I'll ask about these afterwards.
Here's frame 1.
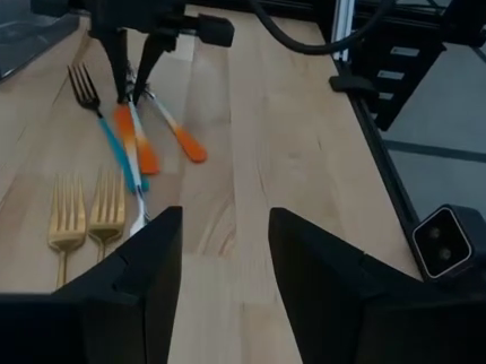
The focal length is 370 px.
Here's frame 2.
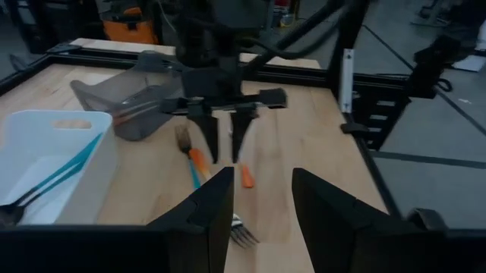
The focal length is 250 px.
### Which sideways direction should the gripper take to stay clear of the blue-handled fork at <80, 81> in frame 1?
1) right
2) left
1

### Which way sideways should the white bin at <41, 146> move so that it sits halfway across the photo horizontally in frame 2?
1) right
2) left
1

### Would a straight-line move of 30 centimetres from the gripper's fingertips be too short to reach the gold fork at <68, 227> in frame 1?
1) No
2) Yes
1

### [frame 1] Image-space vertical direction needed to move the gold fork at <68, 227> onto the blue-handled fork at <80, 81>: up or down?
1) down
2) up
2

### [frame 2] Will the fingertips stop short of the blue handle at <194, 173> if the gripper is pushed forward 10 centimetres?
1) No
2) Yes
2

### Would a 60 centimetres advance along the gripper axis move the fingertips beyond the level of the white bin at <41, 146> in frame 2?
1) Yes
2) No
1

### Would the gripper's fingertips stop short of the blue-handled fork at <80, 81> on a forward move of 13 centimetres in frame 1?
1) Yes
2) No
1

